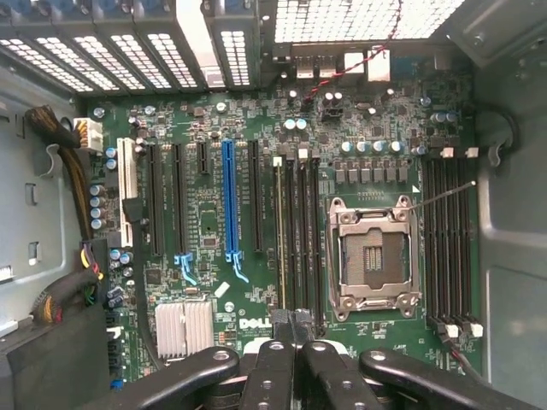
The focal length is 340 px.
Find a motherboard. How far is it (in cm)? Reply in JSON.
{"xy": [299, 158], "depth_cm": 25.9}
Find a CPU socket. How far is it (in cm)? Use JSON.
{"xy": [371, 243], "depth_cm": 27.7}
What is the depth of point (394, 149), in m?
0.272
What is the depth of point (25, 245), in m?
0.209
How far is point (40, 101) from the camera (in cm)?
22.8
